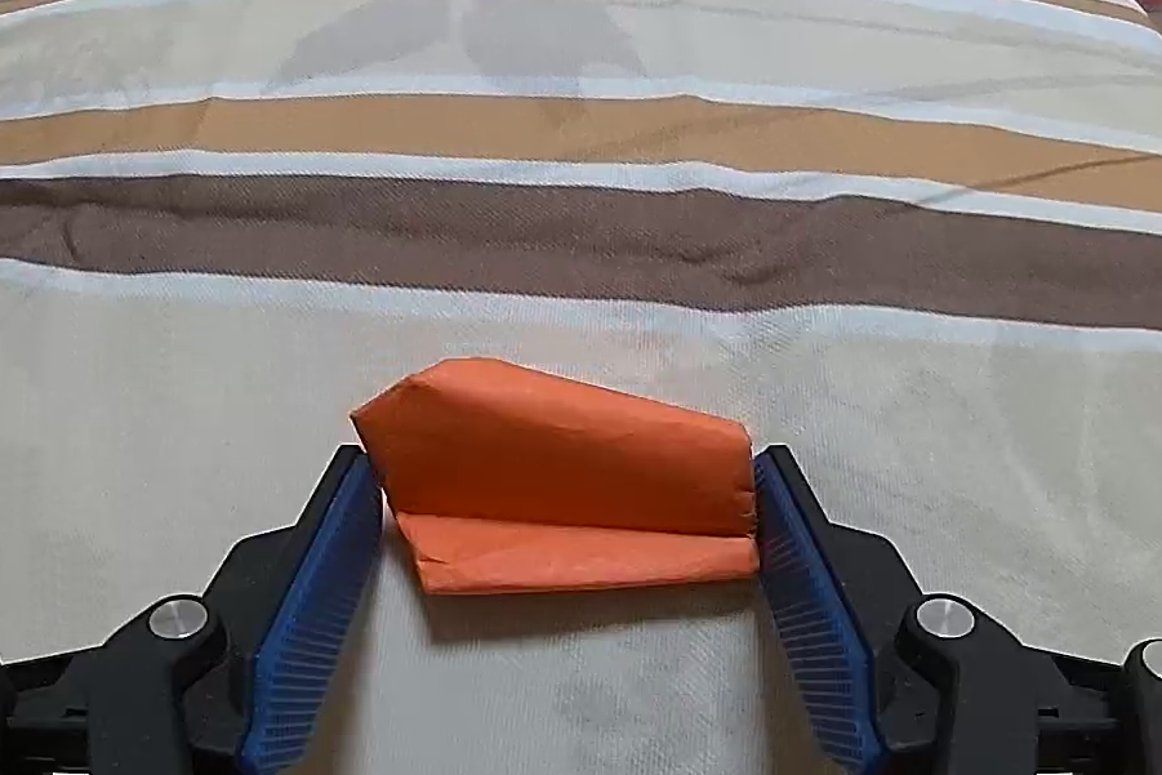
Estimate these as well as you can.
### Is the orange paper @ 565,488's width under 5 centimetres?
Yes.

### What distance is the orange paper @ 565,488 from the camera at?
11.2 centimetres from the camera.

